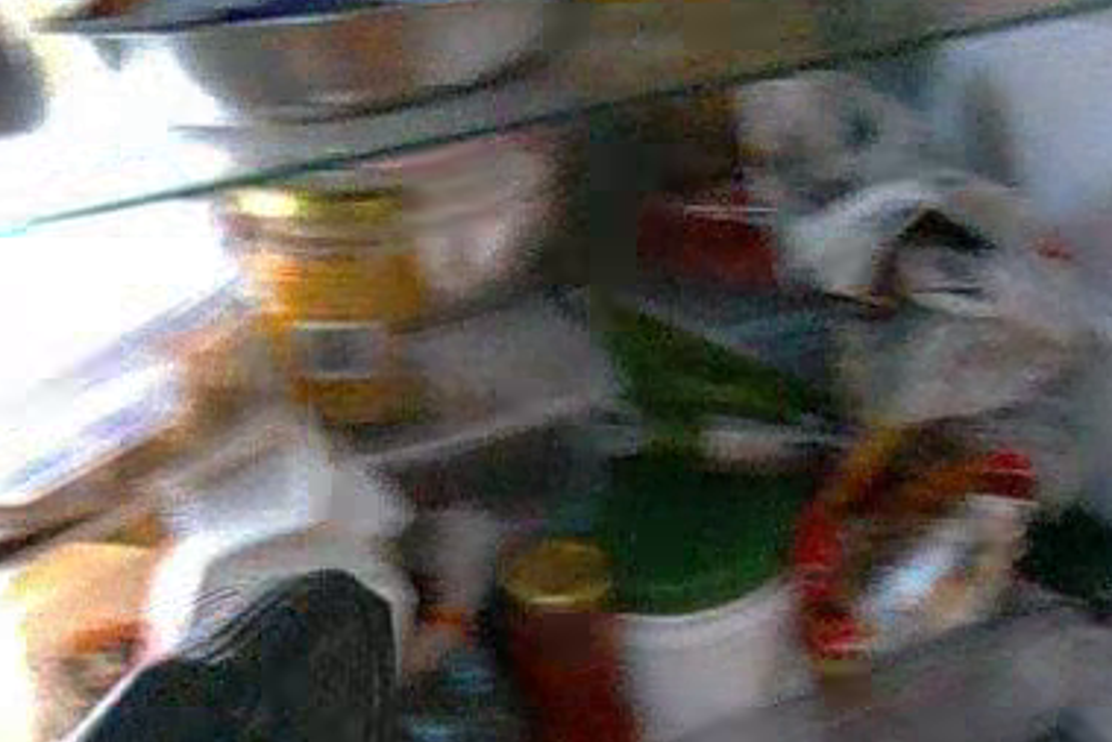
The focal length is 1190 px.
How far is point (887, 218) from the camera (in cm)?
46.5
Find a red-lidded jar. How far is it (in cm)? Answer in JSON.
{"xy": [564, 649], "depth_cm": 45.5}
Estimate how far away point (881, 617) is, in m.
0.488
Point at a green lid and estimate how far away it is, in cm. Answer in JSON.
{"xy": [702, 585], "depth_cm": 47.5}
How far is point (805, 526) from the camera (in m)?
0.495
